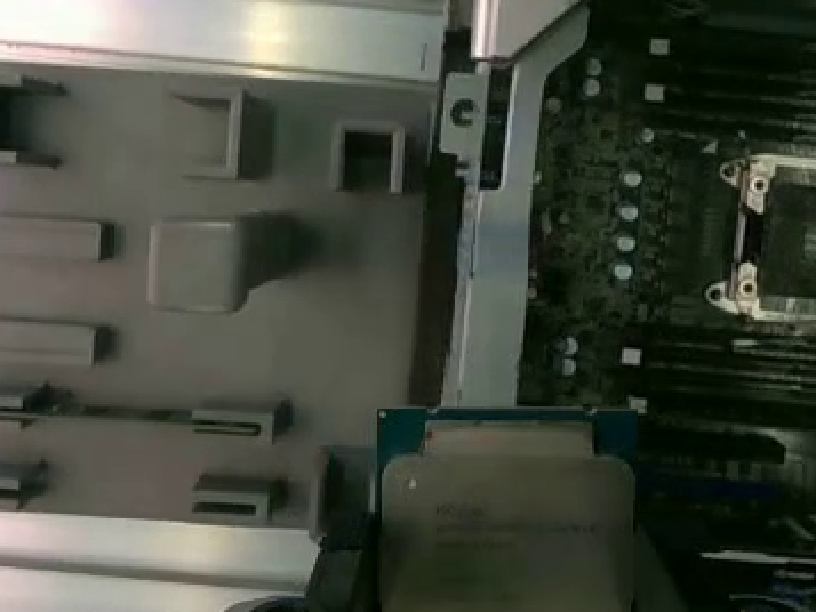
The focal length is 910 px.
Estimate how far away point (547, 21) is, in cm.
26.0
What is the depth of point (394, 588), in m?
0.153
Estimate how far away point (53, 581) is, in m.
0.426
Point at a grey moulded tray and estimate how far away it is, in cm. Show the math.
Position in the image: (177, 336)
Endpoints: (162, 517), (189, 77)
Apparent size = sqrt((189 - 162)^2 + (517 - 77)^2) = 441 px
Actual size: about 20.5 cm
Distance = focal length * actual size / apparent size = 910 * 20.5 / 441 = 42.3 cm
